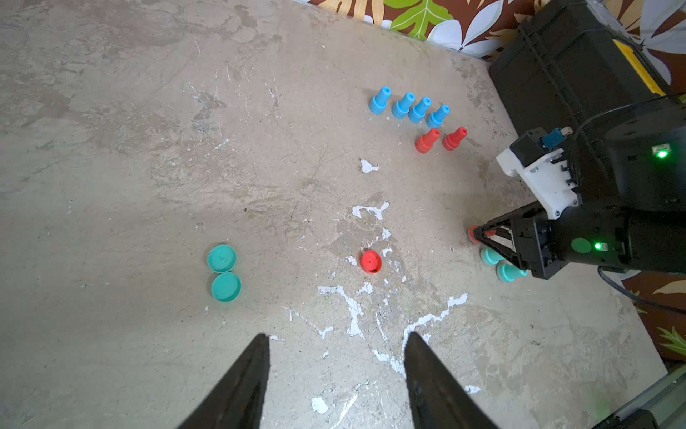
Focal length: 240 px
[request] Horizontally speaking, is the small red cap at (370, 261) right of the tool tip?
[reply] Yes
[request] how far do I still have to push forward to be even with the small red cap at (370, 261)
(in inches)
[reply] 7.0
